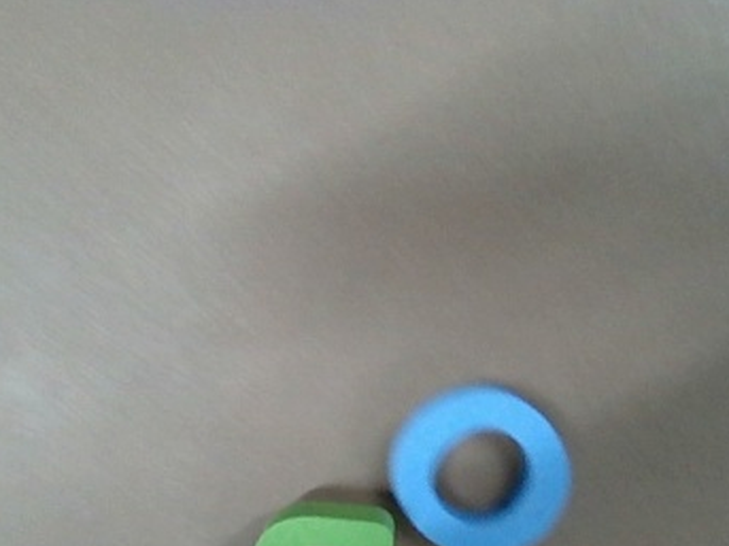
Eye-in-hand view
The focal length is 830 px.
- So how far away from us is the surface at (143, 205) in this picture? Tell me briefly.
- About 16.0 centimeters.
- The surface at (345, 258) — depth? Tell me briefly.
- Depth: 15.8 centimeters.
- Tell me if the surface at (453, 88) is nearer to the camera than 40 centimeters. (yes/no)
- Yes.
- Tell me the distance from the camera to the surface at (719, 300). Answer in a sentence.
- It's roughly 15.6 centimeters from the lens.
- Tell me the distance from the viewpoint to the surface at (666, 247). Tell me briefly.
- Depth: 15.6 centimeters.
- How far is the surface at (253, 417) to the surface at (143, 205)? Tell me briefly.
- About 4.6 centimeters, straight-line.
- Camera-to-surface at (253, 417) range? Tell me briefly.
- Estimated at 16.0 centimeters.
